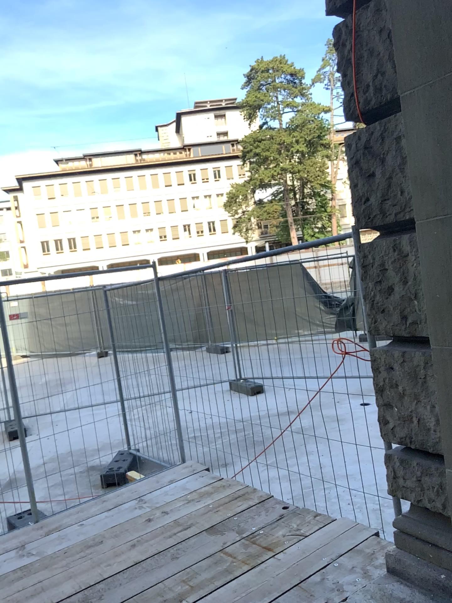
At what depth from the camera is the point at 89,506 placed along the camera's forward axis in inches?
145

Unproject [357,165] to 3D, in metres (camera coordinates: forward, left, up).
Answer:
(2.27, -0.60, 0.59)

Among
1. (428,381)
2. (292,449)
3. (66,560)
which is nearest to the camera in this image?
(428,381)

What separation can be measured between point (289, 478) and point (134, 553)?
1.80 m

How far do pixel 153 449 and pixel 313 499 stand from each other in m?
1.73

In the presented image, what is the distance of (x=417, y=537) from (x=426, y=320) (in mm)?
1054

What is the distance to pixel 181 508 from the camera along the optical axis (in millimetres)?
3443

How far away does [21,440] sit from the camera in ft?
12.2

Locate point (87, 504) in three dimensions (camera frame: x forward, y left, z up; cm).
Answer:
(376, 103, -156)

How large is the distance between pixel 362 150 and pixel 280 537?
7.09 feet

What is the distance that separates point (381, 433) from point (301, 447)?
8.64 ft

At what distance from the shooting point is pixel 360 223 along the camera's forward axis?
2359 millimetres

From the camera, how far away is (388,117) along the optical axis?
2.15 m

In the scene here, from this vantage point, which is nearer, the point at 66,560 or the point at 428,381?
the point at 428,381

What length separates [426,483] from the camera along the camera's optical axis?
2.22 m

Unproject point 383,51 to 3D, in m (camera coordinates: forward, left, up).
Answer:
(2.07, -0.65, 1.00)

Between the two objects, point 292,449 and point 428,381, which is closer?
point 428,381

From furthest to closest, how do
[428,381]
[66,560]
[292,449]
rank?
[292,449] > [66,560] > [428,381]

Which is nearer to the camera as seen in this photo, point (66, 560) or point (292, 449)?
point (66, 560)

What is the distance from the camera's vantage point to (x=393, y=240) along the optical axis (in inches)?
86.4

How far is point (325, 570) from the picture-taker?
253cm

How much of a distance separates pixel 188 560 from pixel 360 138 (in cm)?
238

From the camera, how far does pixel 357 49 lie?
88.4 inches
